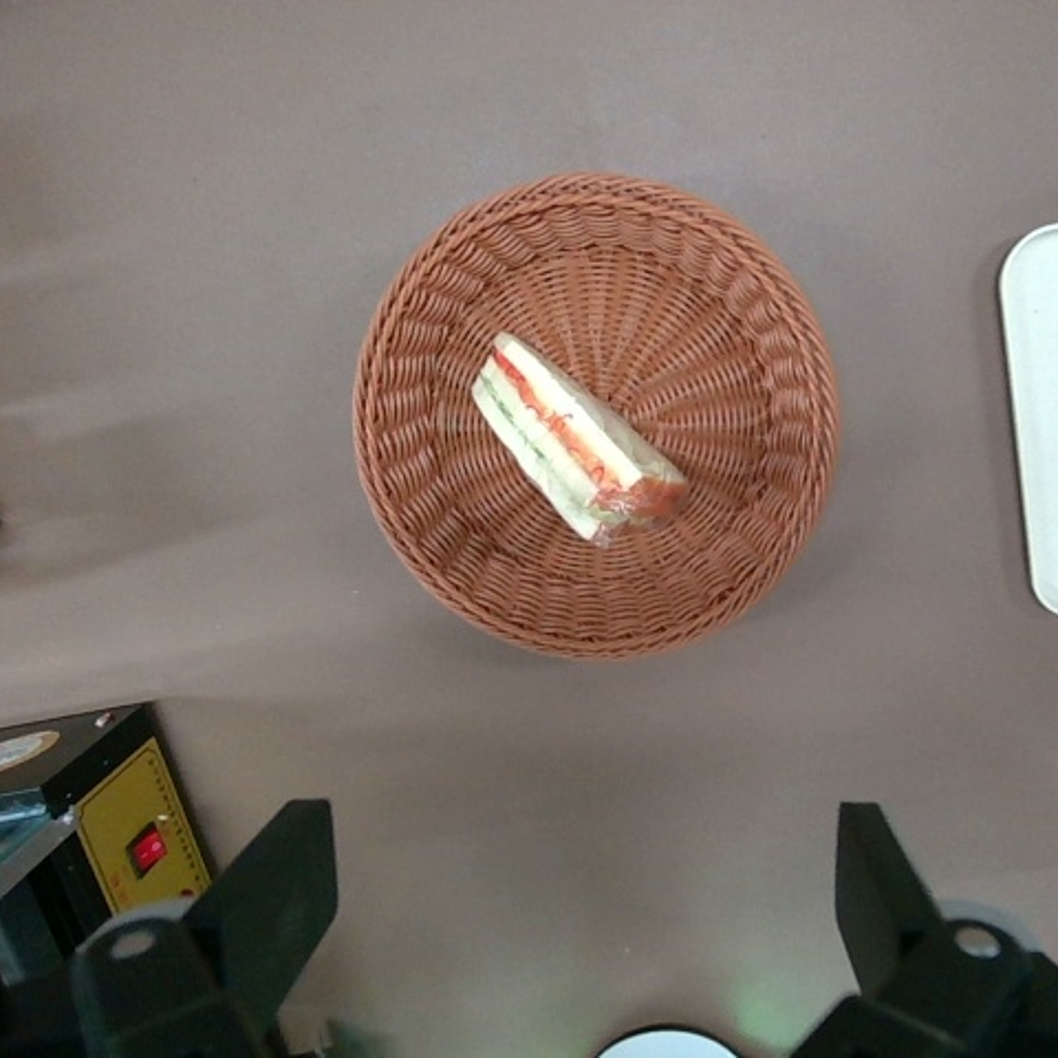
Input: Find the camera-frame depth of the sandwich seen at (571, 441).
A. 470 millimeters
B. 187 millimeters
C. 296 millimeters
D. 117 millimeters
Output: A
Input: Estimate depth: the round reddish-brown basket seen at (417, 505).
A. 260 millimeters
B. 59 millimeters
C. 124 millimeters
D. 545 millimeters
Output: D
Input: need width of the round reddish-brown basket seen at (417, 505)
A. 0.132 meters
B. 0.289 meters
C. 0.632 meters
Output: B
